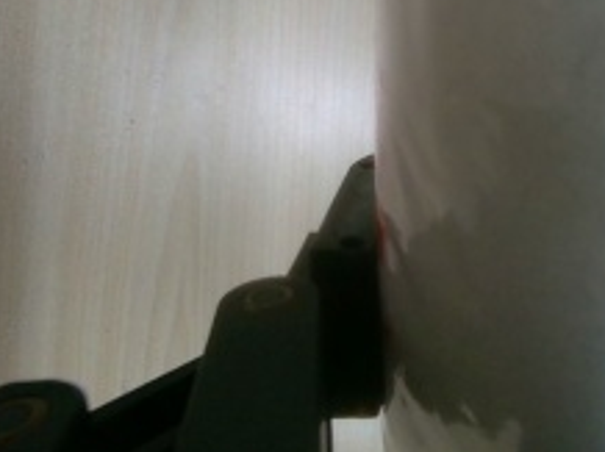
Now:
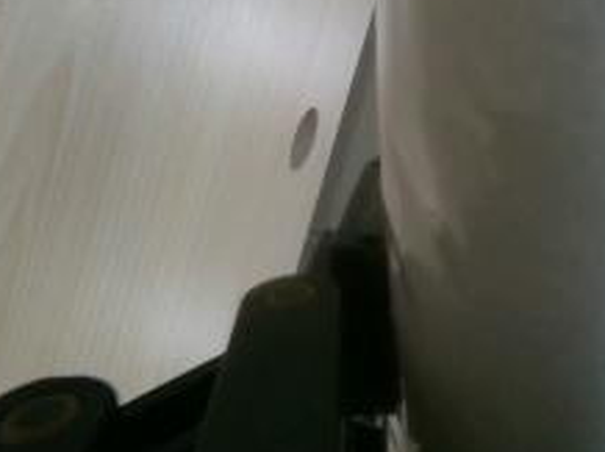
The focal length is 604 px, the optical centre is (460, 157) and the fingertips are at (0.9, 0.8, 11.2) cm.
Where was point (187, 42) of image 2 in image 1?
[286, 122]
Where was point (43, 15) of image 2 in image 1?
[166, 122]
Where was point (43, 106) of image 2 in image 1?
[182, 204]
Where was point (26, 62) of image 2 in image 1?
[162, 167]
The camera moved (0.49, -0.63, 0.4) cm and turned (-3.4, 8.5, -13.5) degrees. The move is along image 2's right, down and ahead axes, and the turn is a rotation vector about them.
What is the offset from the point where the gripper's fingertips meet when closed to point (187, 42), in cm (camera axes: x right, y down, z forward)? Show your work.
Same point in image 1: (286, 122)
Lens distortion: small, but there's too little parallax to triangulate reliably
Estimated depth ≈ 25.6 cm
Right of the camera = (x - centre x) · depth / focal length = (187 - 460) · 25.6 / 604 = -11.6 cm
Down from the camera = (y - centre y) · depth / focal length = (42 - 157) · 25.6 / 604 = -4.9 cm
From the fingertips = (right, down, depth) - fingertips = (-11.6, -4.9, 25.6) - (0.9, 0.8, 11.2) = (-12.5, -5.7, 14.4) cm
Is that point where the fingertips would close? no
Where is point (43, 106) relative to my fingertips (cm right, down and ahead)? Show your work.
Same point in image 1: (182, 204)
Lens distortion: small, but there's too little parallax to triangulate reliably
Estimated depth ≈ 18.6 cm
Right of the camera ≈ -13.0 cm
Down from the camera ≈ -1.6 cm
From the fingertips = (right, down, depth) - fingertips = (-13.0, -1.6, 18.6) - (0.9, 0.8, 11.2) = (-13.9, -2.4, 7.4) cm
Is that point where the fingertips would close? no
